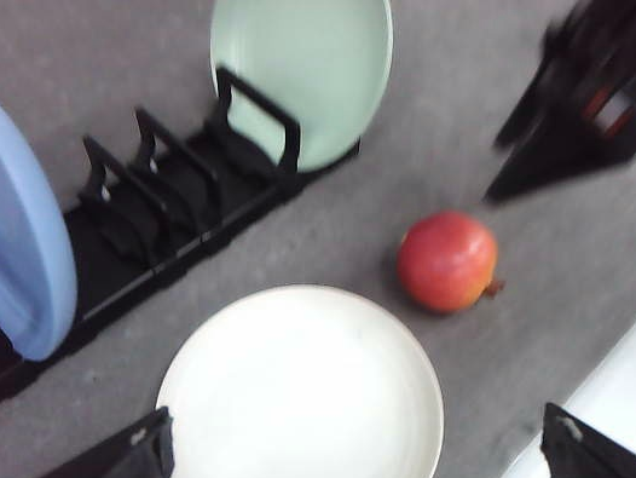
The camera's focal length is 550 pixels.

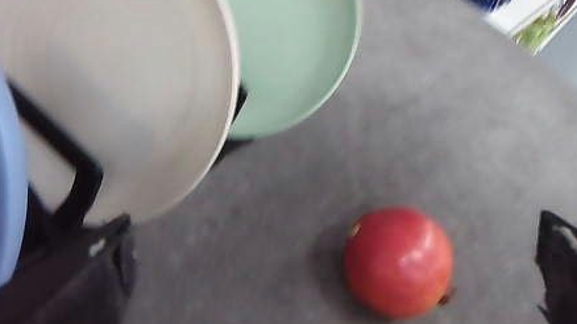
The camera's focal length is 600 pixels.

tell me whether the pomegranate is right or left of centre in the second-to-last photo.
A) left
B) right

B

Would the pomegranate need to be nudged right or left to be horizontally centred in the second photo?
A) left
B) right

A

